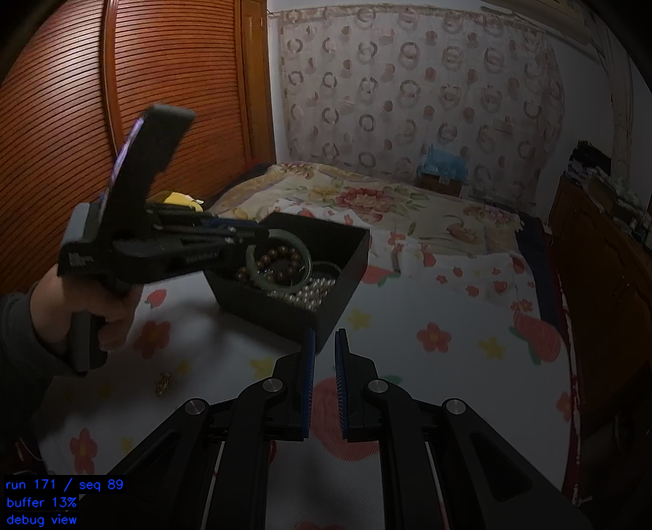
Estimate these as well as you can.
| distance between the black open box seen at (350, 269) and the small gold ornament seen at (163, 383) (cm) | 21.3 |
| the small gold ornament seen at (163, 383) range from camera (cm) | 18.7 |
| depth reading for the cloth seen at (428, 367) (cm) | 20.0 |
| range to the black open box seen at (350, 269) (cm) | 23.1 |
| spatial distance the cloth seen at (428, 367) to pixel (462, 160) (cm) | 189.0 |
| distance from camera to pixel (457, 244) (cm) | 83.6 |
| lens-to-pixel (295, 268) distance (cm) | 29.0 |
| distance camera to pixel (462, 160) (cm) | 154.1 |
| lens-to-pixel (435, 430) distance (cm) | 6.4 |
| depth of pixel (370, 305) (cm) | 26.0 |
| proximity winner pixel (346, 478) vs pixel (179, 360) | pixel (346, 478) |
